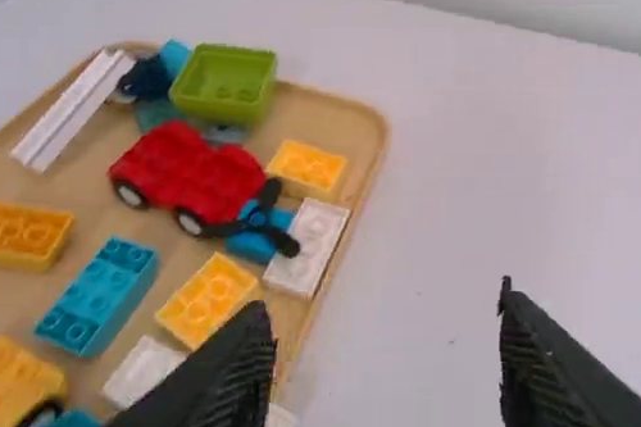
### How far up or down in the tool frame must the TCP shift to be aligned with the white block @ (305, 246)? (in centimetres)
down: 12.5

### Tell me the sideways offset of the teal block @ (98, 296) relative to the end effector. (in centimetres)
left: 15.6

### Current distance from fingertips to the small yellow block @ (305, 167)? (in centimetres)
25.5

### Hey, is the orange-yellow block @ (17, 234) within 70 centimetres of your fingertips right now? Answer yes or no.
yes

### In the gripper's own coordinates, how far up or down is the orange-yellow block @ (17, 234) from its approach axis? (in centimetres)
down: 10.7

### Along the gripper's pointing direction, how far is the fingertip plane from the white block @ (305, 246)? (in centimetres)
18.2

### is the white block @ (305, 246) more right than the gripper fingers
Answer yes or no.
no

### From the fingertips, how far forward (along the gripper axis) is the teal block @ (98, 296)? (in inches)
5.3

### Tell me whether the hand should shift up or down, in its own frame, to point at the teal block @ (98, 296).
down

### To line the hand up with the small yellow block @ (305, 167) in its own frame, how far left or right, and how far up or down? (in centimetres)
left: 5.3; down: 9.5

